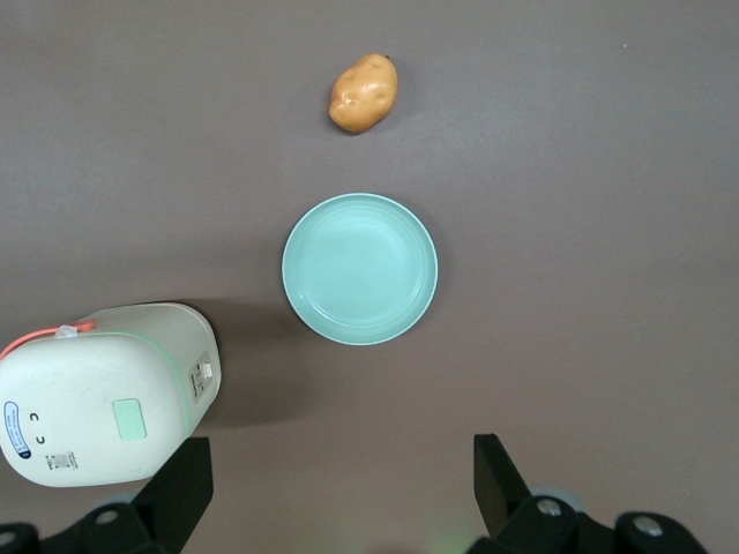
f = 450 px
The cream rice cooker lies ahead of the gripper tips, along the gripper axis, by twenty-seven centimetres.
Straight-line range from the fingertips to the small pale green button: thirty-eight centimetres.
Measured against the claw, the cream rice cooker lies left.
